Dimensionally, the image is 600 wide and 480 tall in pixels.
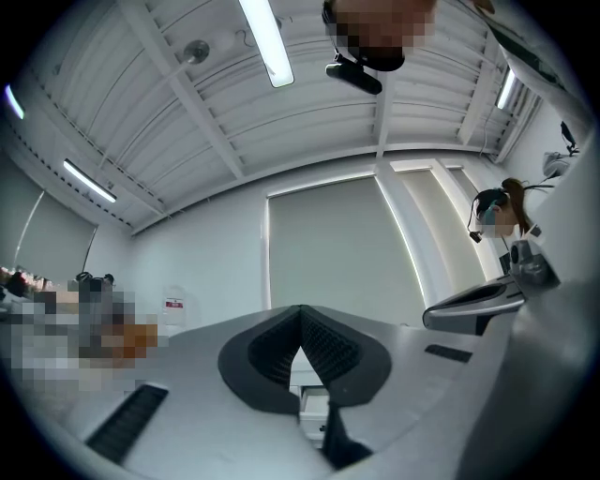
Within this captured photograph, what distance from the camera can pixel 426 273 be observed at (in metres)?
1.07

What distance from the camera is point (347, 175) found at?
1753 mm

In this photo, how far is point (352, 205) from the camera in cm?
161.6

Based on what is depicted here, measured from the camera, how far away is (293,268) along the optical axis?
1.46 m

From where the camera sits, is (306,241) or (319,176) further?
(319,176)

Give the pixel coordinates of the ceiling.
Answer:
(375, 102)

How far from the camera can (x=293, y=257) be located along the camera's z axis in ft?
4.98

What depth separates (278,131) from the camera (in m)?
1.42

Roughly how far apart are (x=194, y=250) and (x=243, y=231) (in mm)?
819

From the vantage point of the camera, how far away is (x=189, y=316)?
1.30 m

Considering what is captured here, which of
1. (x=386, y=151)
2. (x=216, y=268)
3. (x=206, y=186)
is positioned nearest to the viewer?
(x=216, y=268)

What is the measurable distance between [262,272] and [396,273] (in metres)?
1.32

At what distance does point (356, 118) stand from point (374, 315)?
2139 millimetres

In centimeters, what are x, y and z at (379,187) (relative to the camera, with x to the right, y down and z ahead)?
(104.3, -66.2, 164.2)

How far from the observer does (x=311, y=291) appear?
1330 mm

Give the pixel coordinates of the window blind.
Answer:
(337, 252)

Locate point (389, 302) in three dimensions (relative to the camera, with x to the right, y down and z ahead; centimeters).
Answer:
(84.0, 60.3, 111.8)

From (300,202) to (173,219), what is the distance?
7.938 feet
